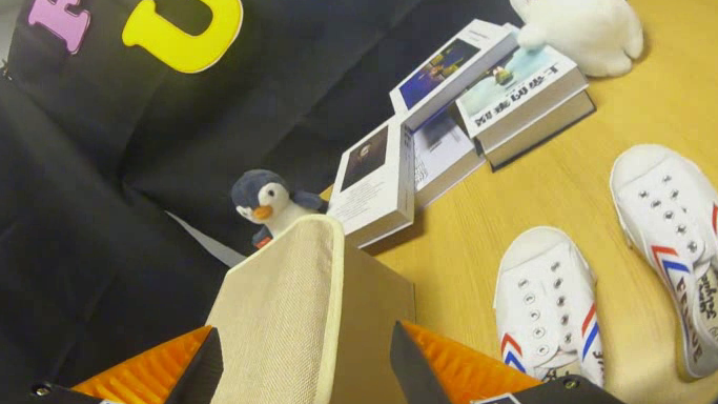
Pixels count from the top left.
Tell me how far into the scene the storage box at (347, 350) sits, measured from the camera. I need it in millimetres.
approximately 256 mm
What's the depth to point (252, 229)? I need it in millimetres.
approximately 1135 mm
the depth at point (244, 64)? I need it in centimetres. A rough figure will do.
approximately 76 cm
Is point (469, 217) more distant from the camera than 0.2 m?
yes
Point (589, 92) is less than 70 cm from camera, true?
yes
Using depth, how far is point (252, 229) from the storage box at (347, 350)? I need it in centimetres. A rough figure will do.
approximately 95 cm
